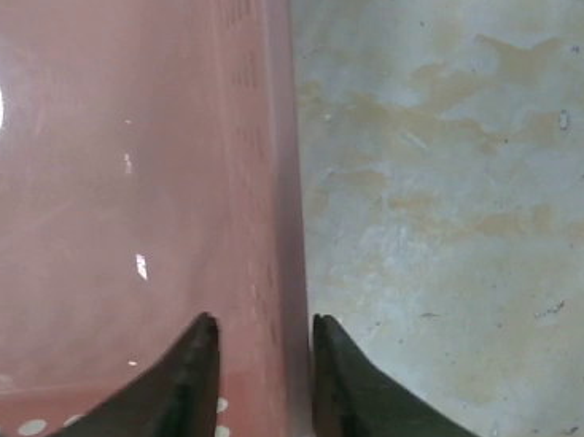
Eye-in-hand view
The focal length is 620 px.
| closer to viewer the point at (34, 285) vs the point at (393, 423) | The point at (393, 423) |
| distance camera to the point at (476, 364) | 23.2 centimetres |
| the point at (535, 99) depth value | 21.3 centimetres |
| the point at (387, 242) ↔ the point at (393, 423) distance | 13.7 centimetres |
| the point at (540, 231) depth (from camera) | 22.3 centimetres |
| the point at (110, 242) depth (from camera) | 20.4 centimetres |
